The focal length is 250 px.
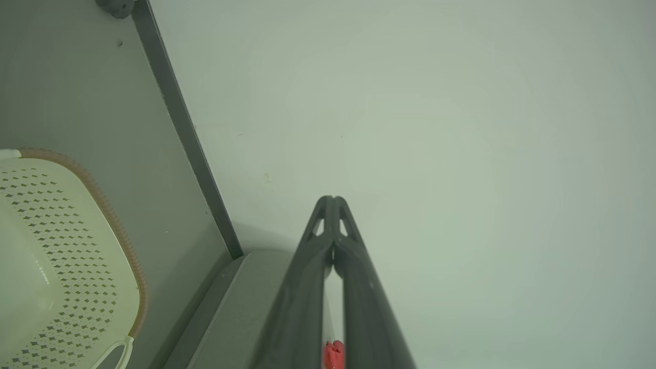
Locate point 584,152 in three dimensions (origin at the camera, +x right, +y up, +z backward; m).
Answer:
(0.345, 0.055, -0.318)

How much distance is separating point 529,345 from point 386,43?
2.118 ft

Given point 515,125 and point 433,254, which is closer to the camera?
point 515,125

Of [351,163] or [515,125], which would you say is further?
[351,163]

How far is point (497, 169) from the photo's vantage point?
0.352 m

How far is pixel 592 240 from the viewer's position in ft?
1.198

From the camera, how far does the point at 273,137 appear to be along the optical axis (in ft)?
1.401

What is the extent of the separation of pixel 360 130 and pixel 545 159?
10.22 inches

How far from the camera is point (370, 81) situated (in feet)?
1.138

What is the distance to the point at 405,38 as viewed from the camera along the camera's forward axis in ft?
1.033

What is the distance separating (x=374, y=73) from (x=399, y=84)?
0.121ft

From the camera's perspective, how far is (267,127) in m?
0.421

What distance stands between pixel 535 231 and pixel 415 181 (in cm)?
19.9

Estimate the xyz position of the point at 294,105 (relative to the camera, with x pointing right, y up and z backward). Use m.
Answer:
(-0.053, 0.140, -0.388)

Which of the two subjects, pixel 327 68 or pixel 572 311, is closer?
pixel 327 68

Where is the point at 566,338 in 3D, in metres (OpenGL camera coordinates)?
(0.489, -0.297, -0.478)

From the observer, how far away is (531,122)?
0.315m

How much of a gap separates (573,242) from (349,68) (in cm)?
43.5

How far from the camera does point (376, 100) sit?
35.4cm

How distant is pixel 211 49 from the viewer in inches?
15.27

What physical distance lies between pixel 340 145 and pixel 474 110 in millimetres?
195
